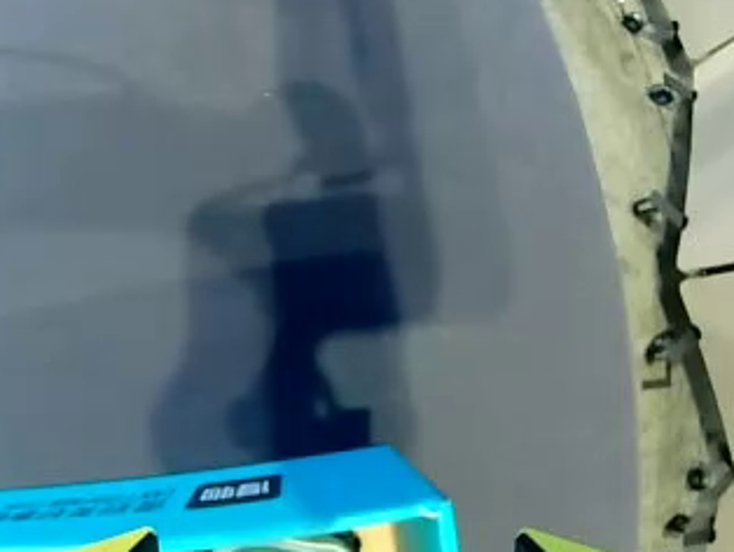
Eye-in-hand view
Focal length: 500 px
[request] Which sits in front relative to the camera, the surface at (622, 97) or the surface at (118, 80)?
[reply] surface at (118, 80)
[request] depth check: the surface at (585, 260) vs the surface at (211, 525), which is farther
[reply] surface at (585, 260)
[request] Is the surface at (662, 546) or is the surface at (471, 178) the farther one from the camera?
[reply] surface at (662, 546)
